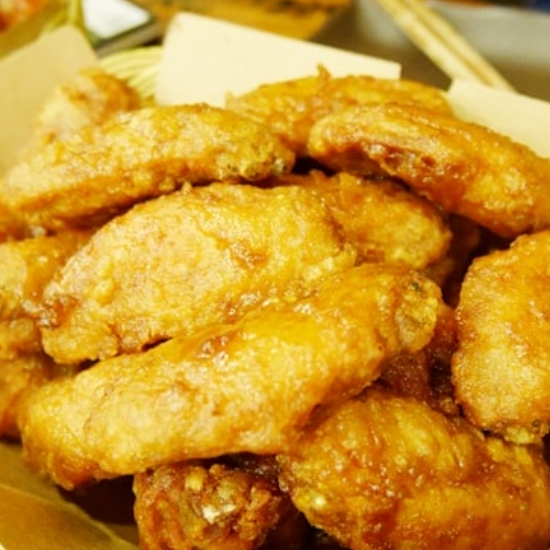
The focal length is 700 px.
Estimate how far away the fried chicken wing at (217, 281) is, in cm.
20.0
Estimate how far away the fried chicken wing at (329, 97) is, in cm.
25.5
